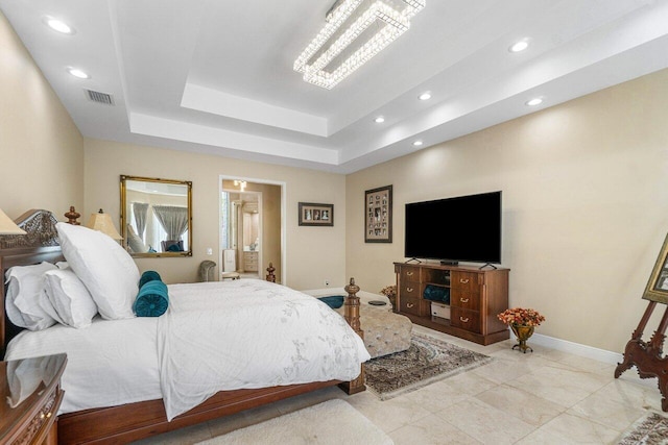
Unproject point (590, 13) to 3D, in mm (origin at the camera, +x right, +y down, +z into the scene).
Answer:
(1861, -1524, 2219)

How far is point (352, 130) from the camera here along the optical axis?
468 centimetres

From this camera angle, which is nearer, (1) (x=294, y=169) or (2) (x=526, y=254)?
(2) (x=526, y=254)

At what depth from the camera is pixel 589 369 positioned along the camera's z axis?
2768 mm

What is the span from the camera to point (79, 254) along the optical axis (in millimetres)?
1691

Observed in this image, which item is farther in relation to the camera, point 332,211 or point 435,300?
point 332,211

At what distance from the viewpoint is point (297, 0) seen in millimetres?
2475

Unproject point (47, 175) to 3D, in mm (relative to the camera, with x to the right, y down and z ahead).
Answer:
(-2616, -429, 2789)

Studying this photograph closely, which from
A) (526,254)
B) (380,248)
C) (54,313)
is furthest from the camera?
(380,248)

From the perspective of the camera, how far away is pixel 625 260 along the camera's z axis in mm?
2832

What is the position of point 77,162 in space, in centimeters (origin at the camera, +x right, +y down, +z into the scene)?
(-329, -78, 392)

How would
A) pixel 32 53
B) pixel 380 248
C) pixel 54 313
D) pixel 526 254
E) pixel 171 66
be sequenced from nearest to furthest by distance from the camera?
pixel 54 313, pixel 32 53, pixel 171 66, pixel 526 254, pixel 380 248

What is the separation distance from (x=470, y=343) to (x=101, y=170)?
213 inches

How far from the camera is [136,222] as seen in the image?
4578 mm

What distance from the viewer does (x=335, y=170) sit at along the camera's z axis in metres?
6.31

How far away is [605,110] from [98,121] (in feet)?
18.3

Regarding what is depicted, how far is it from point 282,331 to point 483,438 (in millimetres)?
1378

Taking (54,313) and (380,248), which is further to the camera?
(380,248)

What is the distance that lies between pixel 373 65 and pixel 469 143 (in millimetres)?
1801

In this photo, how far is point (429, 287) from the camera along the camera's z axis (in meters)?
4.24

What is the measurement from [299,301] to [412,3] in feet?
7.59

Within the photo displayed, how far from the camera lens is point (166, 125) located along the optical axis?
427 centimetres

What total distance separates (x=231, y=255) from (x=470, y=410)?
7.24 m
